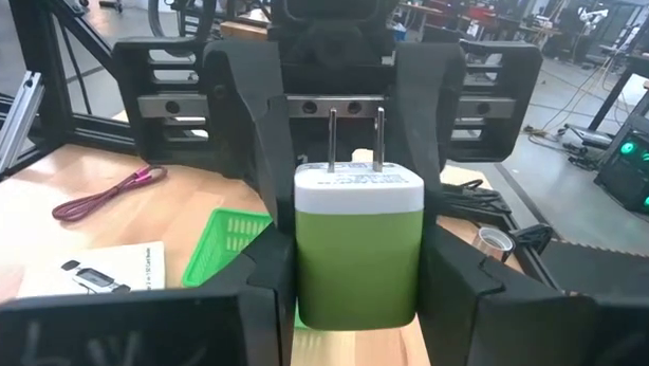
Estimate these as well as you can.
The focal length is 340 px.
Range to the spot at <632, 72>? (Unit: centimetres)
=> 314.4 centimetres
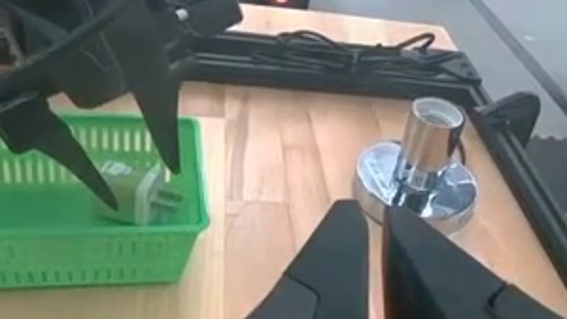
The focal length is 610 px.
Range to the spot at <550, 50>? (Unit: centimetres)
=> 297.7 centimetres
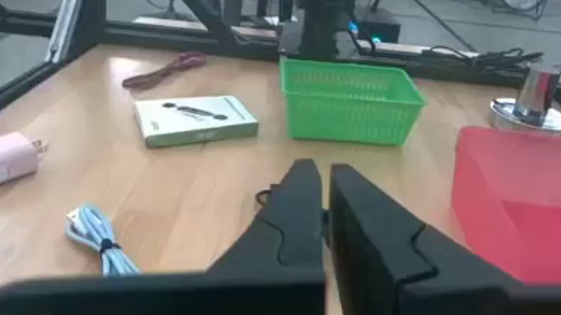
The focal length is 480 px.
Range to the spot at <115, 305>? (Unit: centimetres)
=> 3.6 centimetres
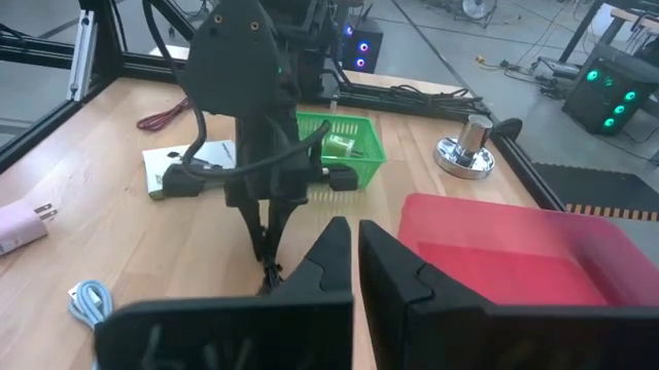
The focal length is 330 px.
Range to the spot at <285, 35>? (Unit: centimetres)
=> 27.0 centimetres
